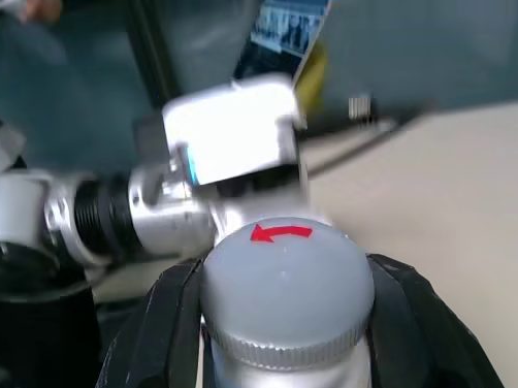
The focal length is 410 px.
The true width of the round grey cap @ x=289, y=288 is 51 mm.
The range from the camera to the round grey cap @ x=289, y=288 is 119 mm.
